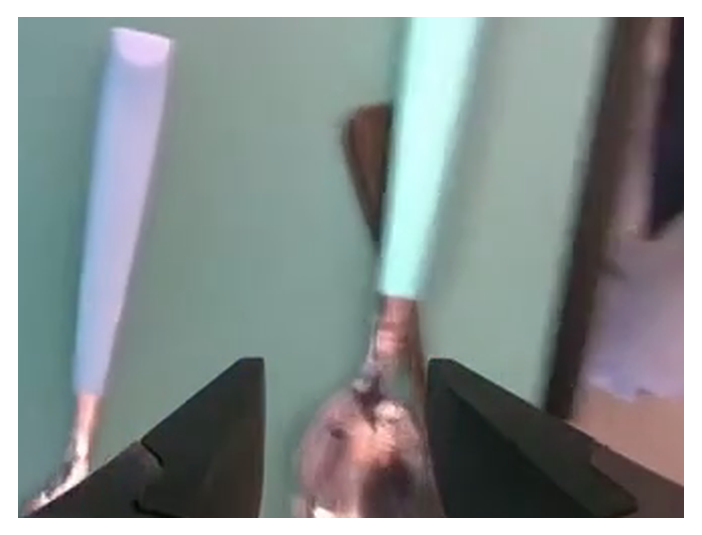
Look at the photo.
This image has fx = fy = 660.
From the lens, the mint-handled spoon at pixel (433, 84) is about 6.8 in away.
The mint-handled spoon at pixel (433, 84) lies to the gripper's right.
